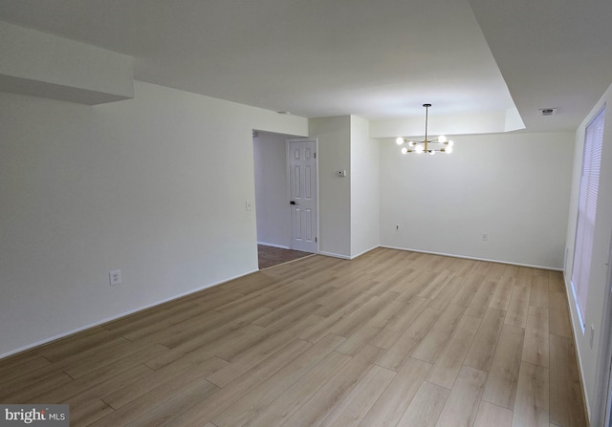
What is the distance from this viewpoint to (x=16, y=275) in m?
2.80

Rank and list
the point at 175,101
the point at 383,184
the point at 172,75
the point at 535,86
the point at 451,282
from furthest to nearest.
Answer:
the point at 383,184 > the point at 451,282 > the point at 175,101 > the point at 172,75 > the point at 535,86

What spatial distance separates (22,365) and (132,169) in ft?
6.37

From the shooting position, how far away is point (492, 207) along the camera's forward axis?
18.1 ft

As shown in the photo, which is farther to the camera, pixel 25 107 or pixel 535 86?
pixel 25 107

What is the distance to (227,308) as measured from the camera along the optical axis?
382 cm

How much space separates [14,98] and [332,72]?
104 inches

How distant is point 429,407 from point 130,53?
11.2 ft

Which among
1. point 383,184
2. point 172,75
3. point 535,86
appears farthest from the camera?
point 383,184

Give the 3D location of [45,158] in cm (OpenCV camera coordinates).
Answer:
(-227, -48, 290)

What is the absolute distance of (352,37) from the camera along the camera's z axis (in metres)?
2.26

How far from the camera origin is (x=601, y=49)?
62.3 inches

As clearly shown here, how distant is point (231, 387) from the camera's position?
2430mm

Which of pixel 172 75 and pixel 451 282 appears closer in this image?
pixel 172 75

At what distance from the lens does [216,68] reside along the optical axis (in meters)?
2.97

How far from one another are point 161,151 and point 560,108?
4.04m

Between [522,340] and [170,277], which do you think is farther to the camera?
[170,277]

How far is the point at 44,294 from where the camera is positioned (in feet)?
9.72

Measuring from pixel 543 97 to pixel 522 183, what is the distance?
10.2ft

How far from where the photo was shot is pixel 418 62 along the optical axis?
2.76 meters

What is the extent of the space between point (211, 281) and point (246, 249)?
724mm

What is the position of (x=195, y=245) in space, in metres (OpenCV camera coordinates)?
(-1.41, 0.41, 4.23)

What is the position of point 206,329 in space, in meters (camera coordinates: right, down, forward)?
(-1.00, 1.16, 3.32)
